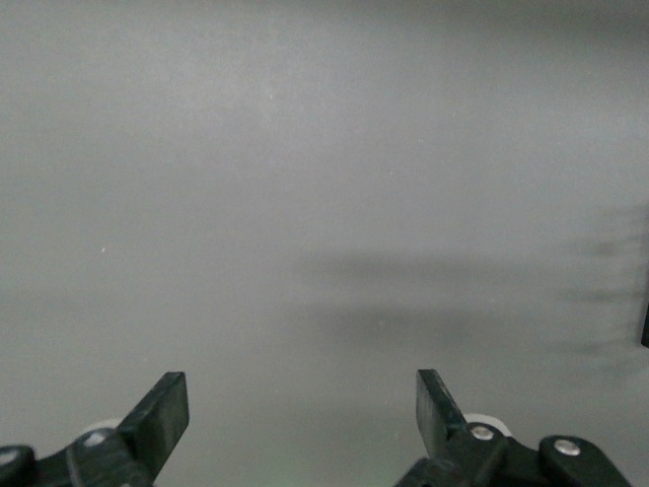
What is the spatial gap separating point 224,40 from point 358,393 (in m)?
0.500

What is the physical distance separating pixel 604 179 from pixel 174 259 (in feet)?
1.890

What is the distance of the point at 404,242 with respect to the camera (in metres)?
0.523

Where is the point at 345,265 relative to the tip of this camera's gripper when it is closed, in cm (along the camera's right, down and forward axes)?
(3.4, -3.9, 36.4)

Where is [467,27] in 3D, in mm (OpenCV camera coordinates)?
(168, -264, 467)

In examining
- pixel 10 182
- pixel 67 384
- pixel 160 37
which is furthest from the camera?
pixel 67 384

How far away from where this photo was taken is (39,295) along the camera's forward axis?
21.00 inches

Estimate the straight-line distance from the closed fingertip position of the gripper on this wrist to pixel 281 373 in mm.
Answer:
419

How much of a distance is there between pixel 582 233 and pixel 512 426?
11.81 inches

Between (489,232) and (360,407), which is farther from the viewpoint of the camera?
(360,407)

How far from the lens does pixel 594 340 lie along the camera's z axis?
556mm

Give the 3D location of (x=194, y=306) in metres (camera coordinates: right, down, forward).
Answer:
(-0.184, 0.081, 0.540)

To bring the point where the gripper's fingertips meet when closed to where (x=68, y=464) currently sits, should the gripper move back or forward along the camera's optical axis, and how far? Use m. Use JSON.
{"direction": "back", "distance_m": 0.066}

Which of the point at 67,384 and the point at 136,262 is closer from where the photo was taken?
the point at 136,262

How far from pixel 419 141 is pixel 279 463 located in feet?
1.668

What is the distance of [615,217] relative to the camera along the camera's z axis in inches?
20.44

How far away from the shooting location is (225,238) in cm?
52.0

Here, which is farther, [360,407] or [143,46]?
[360,407]

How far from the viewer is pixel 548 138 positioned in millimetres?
496

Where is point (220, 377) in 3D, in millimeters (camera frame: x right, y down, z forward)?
(-154, 187, 563)

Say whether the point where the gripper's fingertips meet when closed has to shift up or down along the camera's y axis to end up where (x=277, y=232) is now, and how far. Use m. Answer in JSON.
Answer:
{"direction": "up", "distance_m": 0.082}

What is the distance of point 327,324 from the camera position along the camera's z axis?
54.7 centimetres

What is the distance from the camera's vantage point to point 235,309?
21.30 inches

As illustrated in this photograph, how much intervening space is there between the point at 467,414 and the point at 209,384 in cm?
37.9

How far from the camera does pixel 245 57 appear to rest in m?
0.472

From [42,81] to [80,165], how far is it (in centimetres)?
10.6

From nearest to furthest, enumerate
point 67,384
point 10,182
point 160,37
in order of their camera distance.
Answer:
point 160,37 < point 10,182 < point 67,384
